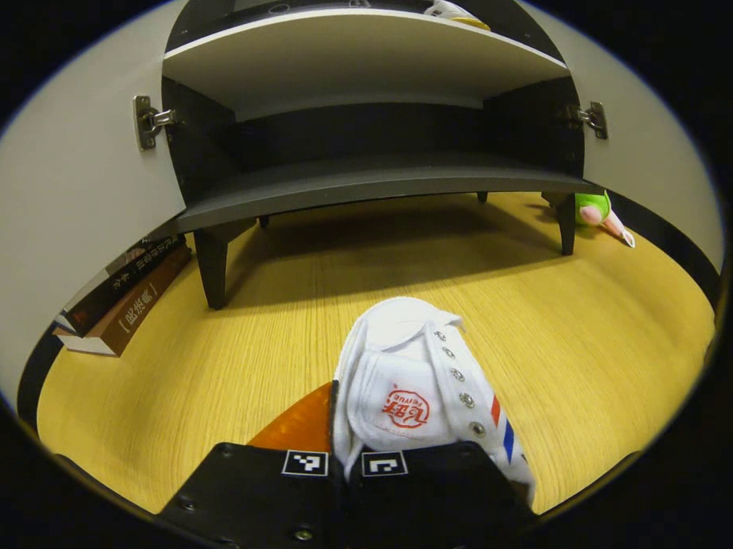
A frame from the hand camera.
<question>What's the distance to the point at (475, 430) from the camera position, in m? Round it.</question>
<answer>0.09 metres</answer>
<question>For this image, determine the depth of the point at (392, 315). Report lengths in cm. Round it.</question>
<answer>19 centimetres</answer>
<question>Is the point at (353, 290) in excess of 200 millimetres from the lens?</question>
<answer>yep</answer>
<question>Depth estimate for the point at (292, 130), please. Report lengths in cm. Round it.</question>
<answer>34 centimetres</answer>
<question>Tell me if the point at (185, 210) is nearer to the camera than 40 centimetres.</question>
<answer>yep</answer>
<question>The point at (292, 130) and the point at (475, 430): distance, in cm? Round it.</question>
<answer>46 centimetres</answer>
